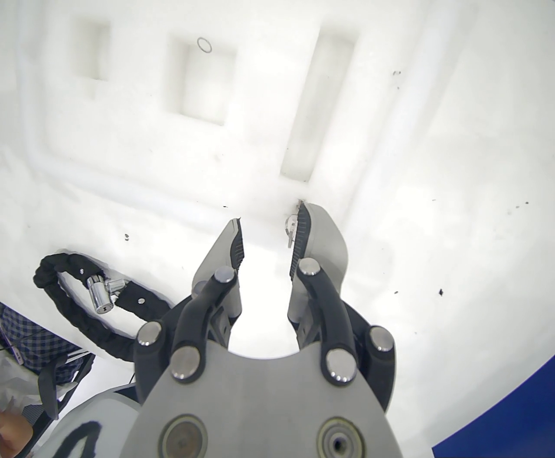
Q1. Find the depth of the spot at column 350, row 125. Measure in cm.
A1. Depth: 13 centimetres.

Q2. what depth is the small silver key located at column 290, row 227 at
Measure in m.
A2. About 0.17 metres from the camera.

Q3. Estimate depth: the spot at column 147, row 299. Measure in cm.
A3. Roughly 25 centimetres from the viewpoint.

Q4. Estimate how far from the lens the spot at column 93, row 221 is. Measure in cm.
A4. I'd estimate 24 centimetres.

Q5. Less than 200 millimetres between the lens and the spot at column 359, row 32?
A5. Yes

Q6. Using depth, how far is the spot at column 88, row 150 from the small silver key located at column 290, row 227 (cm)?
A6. The distance is about 18 centimetres.

